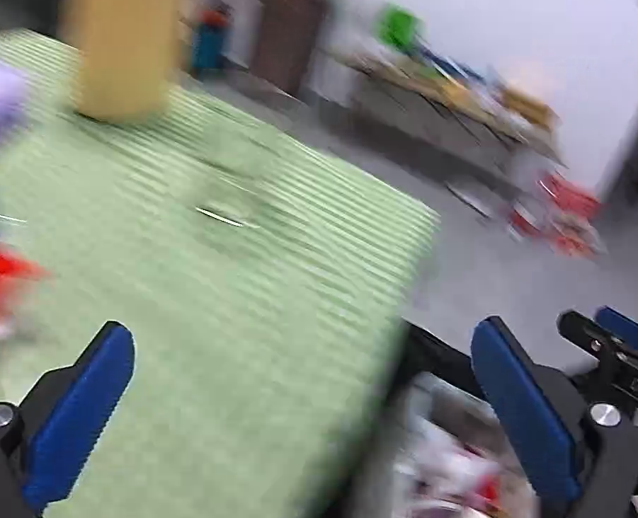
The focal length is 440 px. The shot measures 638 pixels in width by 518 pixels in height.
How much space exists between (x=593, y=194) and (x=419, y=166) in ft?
3.41

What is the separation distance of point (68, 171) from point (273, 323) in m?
0.24

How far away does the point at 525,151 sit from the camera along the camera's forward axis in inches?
80.93

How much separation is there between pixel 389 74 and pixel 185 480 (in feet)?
6.26

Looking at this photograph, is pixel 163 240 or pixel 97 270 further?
pixel 163 240

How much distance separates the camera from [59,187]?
33.3cm

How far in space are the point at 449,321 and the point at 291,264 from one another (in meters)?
1.22

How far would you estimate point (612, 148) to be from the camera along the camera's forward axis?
1.93 metres

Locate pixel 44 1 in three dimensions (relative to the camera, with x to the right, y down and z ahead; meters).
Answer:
(-1.452, -1.311, 1.656)

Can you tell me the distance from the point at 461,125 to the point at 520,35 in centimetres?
58.9

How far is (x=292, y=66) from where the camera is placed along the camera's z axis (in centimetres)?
209.3

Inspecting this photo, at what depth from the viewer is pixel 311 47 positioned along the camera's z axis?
1993mm

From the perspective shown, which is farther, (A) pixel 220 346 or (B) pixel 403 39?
(B) pixel 403 39

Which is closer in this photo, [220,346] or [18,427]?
[18,427]

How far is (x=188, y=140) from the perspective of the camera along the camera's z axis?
449mm

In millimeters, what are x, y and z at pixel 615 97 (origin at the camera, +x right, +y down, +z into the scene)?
(1578, -787, 1782)

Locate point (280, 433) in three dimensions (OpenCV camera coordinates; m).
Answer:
(-0.021, 0.103, 0.240)

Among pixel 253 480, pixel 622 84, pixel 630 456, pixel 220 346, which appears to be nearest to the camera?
pixel 630 456

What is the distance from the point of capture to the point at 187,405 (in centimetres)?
23.6

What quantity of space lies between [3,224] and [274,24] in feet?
6.80

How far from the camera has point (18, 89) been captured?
358mm

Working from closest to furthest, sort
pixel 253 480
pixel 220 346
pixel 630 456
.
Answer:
pixel 630 456, pixel 253 480, pixel 220 346

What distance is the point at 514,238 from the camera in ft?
6.50
